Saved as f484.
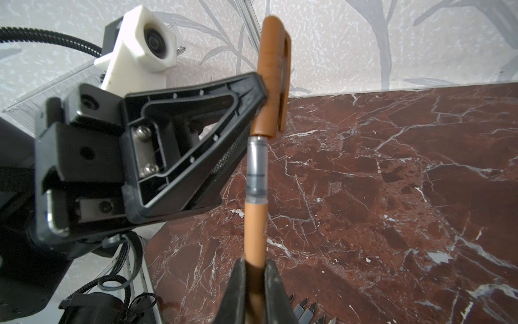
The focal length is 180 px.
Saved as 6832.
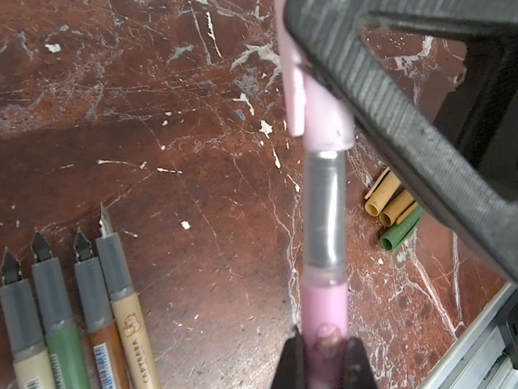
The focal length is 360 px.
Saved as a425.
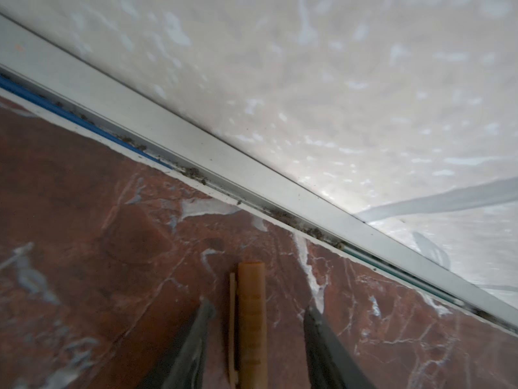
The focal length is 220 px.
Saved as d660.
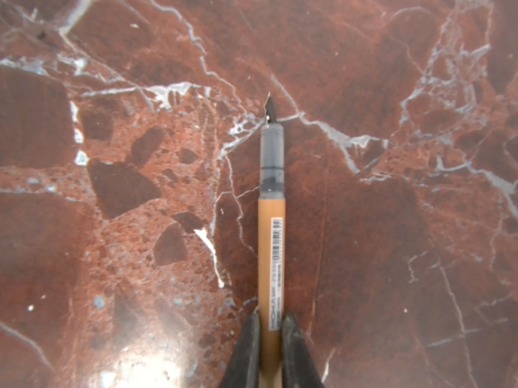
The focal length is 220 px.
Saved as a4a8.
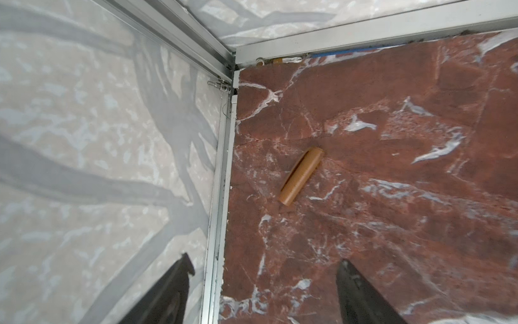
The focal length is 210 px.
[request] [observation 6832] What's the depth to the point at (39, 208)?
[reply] 20.1 cm.
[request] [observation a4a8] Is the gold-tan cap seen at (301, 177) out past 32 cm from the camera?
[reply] no
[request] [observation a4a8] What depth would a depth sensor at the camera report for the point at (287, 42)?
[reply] I'd estimate 23.6 cm.
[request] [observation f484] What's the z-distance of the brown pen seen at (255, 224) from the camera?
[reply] Somewhere near 8.2 cm.
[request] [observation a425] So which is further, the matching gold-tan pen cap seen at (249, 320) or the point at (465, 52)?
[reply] The matching gold-tan pen cap seen at (249, 320) is deeper.
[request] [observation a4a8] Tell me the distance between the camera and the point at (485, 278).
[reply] Looks like 14.5 cm.
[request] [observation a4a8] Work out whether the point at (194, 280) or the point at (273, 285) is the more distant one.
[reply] I'd go with the point at (194, 280).
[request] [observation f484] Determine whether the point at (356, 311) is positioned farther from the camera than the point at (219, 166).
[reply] yes
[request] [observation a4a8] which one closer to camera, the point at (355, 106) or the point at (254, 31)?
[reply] The point at (355, 106) is nearer.
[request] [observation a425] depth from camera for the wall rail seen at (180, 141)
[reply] That's 12.4 cm.
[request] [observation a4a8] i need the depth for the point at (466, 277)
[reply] About 14.9 cm from the camera.
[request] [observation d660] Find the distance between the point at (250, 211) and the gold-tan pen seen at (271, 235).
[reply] Somewhere around 1.7 cm.
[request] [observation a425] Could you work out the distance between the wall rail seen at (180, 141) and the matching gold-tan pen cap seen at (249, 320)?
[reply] About 9.5 cm.
